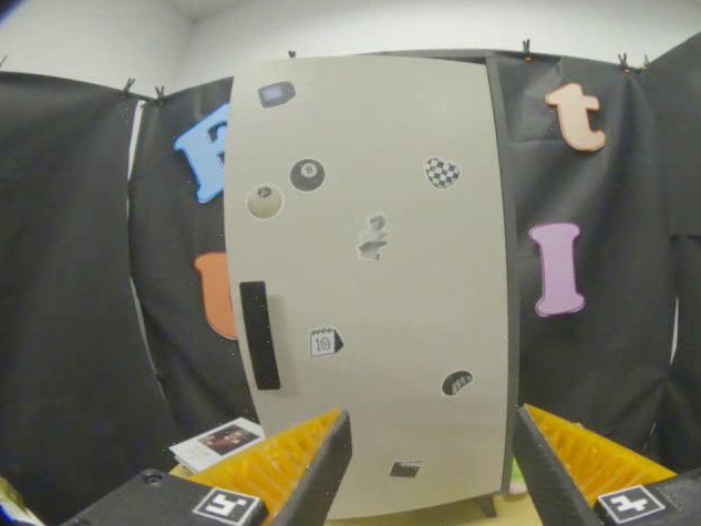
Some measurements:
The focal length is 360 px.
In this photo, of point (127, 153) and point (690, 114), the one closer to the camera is point (690, 114).
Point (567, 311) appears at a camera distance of 93 cm.
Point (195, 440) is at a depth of 75 cm.
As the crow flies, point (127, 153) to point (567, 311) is 159 cm.
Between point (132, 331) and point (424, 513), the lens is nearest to point (424, 513).
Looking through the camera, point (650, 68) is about 74 cm away.
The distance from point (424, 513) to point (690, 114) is 144 cm.
